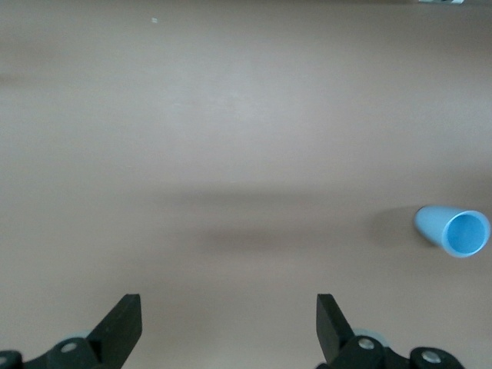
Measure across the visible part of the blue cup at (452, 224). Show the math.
Actual size ≈ 8.2 cm
Edges: (448, 253), (455, 207)
Size in pixels = √((455 − 448)² + (253 − 207)²) = 47 px
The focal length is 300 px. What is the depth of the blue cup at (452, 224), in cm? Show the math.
Distance from the camera = focal length × actual size / size in pixels = 300 × 8.2 / 47 = 52.3 cm
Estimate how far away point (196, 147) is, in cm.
55.1
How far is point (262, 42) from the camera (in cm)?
51.9
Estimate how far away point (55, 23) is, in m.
0.500
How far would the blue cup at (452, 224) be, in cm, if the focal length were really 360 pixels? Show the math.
Distance from the camera = focal length × actual size / size in pixels = 360 × 8.2 / 47 = 62.8 cm
